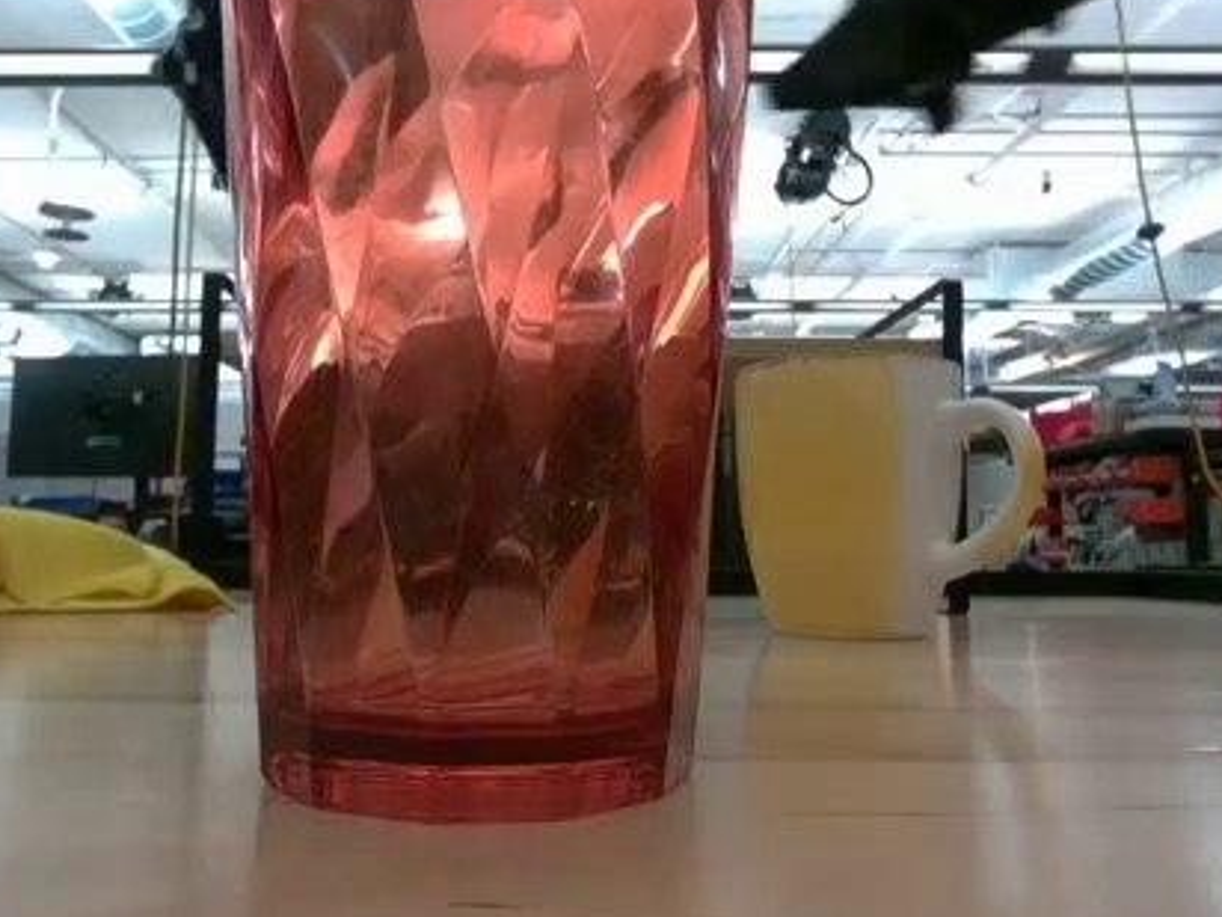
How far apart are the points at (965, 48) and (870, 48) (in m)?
0.05
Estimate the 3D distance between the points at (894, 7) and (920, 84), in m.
0.11
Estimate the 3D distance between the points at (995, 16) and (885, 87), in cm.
6.0
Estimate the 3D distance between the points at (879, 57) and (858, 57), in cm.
1.1
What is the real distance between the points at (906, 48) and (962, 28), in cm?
2.6
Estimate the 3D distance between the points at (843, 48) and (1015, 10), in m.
0.08
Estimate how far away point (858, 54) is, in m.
0.49
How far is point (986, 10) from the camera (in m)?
0.47
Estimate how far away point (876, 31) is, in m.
0.49
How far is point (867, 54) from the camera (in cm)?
48.8
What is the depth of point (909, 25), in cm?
46.7
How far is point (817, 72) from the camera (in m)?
0.51
